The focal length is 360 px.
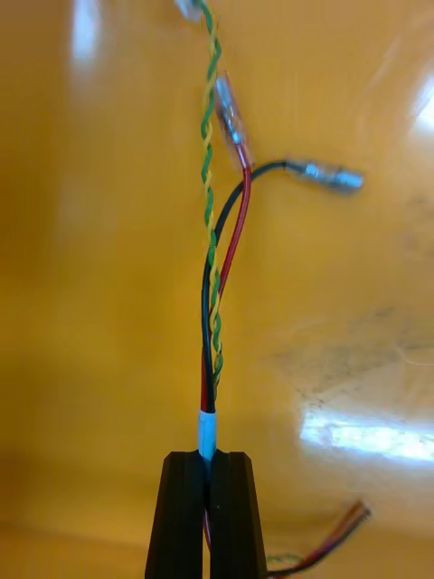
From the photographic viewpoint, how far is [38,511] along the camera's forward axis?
14.7 cm

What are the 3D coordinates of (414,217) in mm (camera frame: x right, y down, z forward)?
(61, -21, 104)

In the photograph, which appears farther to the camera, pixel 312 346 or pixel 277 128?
pixel 312 346

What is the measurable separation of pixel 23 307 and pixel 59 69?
0.071m

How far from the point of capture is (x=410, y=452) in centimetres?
13.5

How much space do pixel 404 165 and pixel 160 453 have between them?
0.128m

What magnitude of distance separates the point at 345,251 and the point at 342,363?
0.039 meters

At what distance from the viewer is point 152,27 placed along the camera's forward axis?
0.088 meters

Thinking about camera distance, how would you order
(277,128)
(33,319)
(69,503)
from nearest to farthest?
(277,128), (33,319), (69,503)

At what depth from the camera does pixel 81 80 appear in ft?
0.304

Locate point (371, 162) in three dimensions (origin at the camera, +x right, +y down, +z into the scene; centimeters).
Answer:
(4.5, -3.6, 9.9)

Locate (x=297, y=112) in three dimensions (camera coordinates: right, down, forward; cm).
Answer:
(2.3, -4.7, 9.5)

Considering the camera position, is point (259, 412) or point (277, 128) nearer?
point (277, 128)

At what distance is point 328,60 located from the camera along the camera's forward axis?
91 millimetres

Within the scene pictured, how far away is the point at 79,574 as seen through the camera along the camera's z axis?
14.3 cm

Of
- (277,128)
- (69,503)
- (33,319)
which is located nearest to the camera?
(277,128)

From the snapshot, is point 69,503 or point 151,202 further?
point 69,503

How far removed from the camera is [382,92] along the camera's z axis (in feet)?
0.306

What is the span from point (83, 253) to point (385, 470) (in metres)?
0.138

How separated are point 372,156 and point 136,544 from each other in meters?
0.176

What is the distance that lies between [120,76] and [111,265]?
52 millimetres

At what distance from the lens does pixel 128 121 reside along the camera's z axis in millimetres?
96

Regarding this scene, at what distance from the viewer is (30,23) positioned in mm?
89
